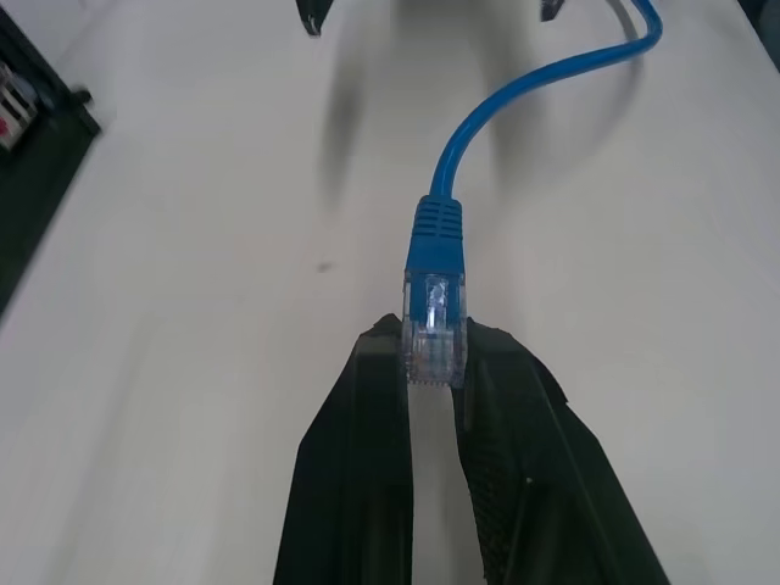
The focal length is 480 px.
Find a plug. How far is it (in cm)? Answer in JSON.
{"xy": [434, 277], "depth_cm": 9.1}
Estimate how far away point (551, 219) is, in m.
0.163
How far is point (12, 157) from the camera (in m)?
0.203
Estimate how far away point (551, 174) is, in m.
0.173
